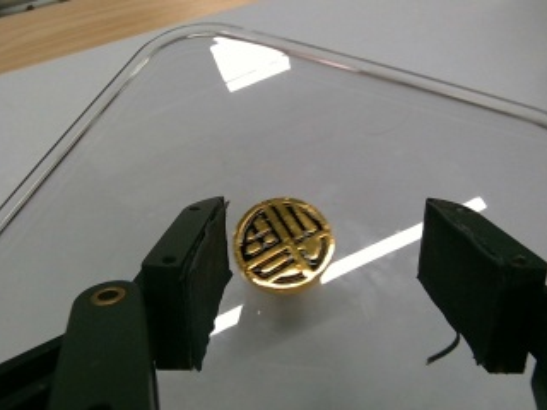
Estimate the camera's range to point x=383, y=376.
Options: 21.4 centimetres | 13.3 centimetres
13.3 centimetres
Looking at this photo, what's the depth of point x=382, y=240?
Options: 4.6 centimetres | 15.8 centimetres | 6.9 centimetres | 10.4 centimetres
15.8 centimetres
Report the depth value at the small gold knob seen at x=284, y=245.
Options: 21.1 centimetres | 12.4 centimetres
12.4 centimetres
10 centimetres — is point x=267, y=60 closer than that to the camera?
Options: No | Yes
No
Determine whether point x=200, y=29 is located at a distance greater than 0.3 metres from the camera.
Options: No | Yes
No
